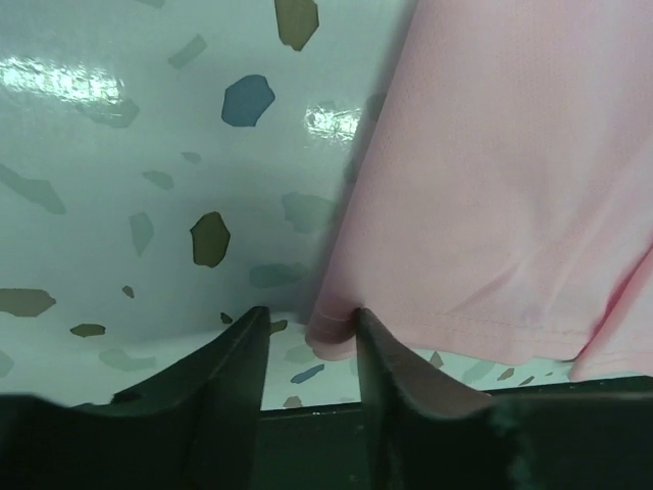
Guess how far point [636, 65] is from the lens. 5.2 inches
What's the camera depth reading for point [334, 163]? 4.9 inches
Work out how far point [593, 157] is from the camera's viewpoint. 5.9 inches
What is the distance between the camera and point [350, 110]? 4.6 inches
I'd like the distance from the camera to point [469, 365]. 8.1 inches
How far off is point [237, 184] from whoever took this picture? 4.7 inches
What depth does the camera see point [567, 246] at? 6.9 inches
